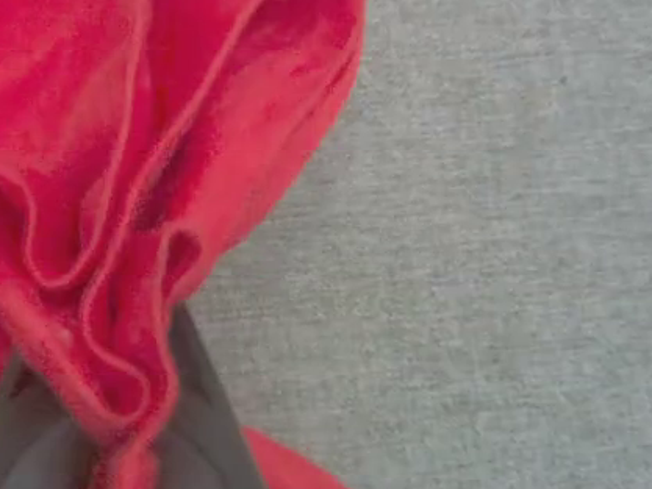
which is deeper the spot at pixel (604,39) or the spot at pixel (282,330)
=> The spot at pixel (604,39)
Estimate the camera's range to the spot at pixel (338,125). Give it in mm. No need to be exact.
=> 145 mm
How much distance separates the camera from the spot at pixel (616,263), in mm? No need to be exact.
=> 152 mm
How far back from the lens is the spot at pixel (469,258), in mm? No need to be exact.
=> 146 mm
